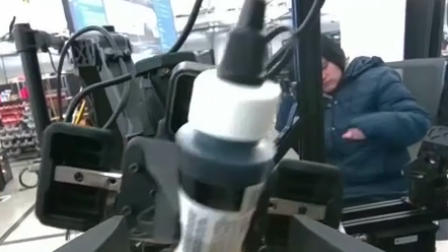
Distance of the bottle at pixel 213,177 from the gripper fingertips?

~0.7 in

